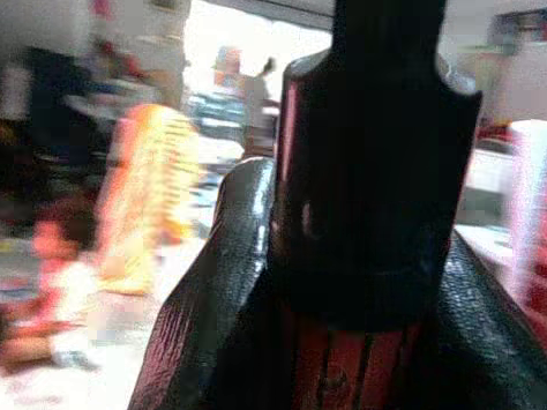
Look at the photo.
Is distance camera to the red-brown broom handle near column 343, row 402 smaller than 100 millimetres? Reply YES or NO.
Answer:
YES
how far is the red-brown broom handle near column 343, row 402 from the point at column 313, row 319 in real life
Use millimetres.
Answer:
roughly 13 millimetres
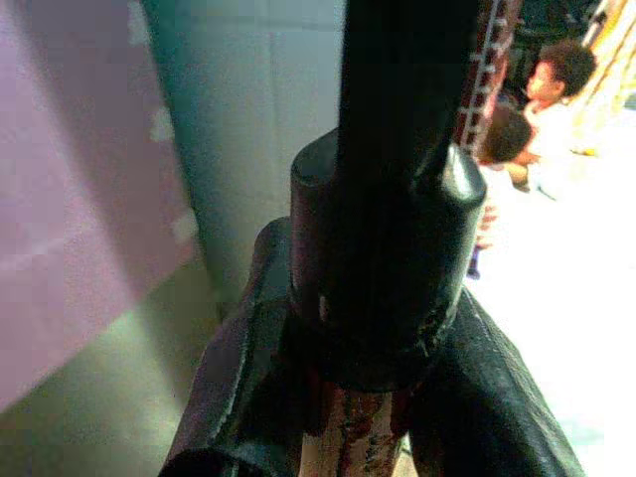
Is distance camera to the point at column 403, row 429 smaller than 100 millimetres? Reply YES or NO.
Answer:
YES
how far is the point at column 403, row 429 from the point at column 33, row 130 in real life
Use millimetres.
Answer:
roughly 385 millimetres
